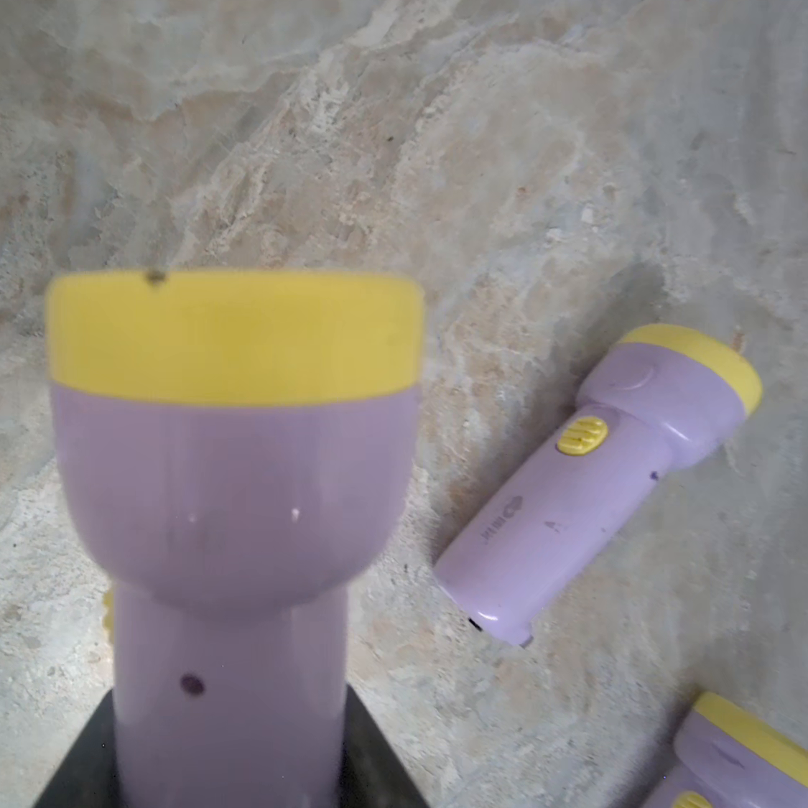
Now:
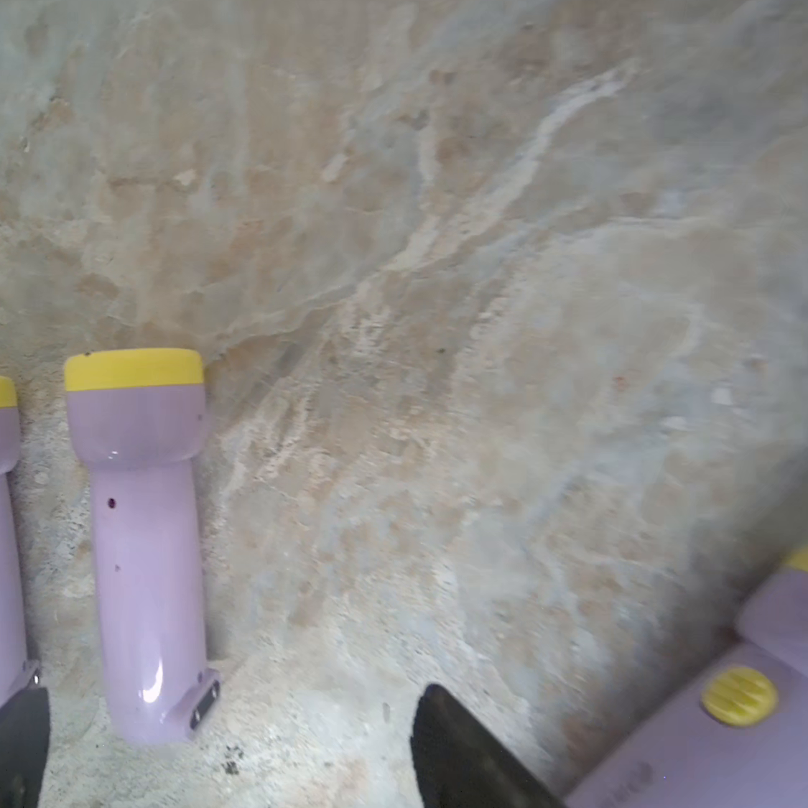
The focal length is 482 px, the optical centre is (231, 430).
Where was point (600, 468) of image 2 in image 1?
[500, 268]
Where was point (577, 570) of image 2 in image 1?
[475, 357]
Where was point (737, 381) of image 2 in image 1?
[598, 204]
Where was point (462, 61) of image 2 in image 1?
out of view
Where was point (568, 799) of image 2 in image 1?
[451, 544]
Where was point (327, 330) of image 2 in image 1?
[289, 97]
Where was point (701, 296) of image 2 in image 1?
[585, 126]
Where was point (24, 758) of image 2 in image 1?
on the gripper
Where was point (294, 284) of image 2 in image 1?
[258, 39]
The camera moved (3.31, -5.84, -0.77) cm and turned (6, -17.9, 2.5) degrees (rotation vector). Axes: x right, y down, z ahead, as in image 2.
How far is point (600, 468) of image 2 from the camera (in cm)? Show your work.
Same point in image 1: (500, 268)
Lens distortion: small, but non-square pixels can throw off triangulation
Estimated depth ≈ 15.9 cm
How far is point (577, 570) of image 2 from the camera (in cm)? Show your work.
Same point in image 1: (475, 357)
Lens distortion: small, but non-square pixels can throw off triangulation
Estimated depth ≈ 16.1 cm
